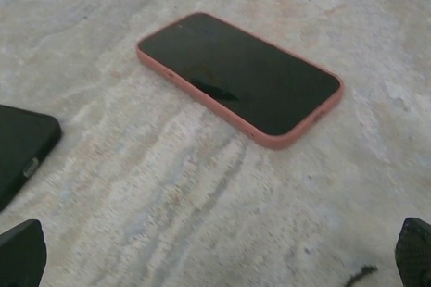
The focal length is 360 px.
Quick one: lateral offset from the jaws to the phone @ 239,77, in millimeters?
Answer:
13 mm right
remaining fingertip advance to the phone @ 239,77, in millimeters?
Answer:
158 mm
